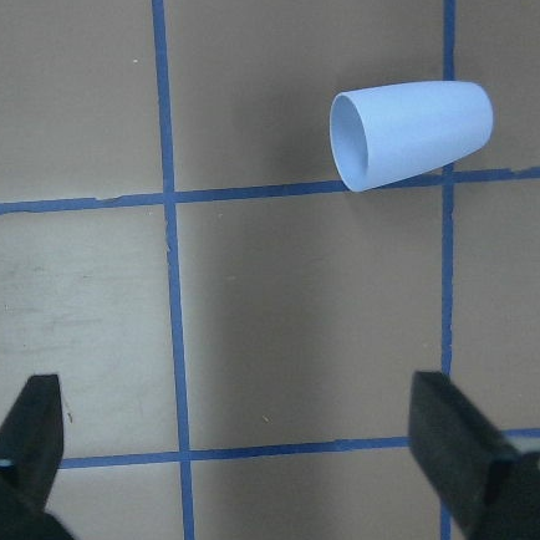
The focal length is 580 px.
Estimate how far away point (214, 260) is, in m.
0.522
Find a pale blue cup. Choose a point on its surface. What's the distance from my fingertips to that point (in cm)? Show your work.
Where the fingertips would meet: at (235, 384), depth ≈ 15.9 cm
Pale blue cup: at (400, 132), depth ≈ 43.6 cm
Forward = object depth - fingertip depth = 43.6 - 15.9 = 27.7 cm
Right of the fingertips ≈ 14.3 cm
Down from the fingertips ≈ -12.2 cm
Total distance = sqrt(forward^2 + right^2 + down^2) = sqrt(27.7^2 + 14.3^2 + (-12.2)^2) = 33.5 cm
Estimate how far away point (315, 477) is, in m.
0.550
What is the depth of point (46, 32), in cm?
49.5
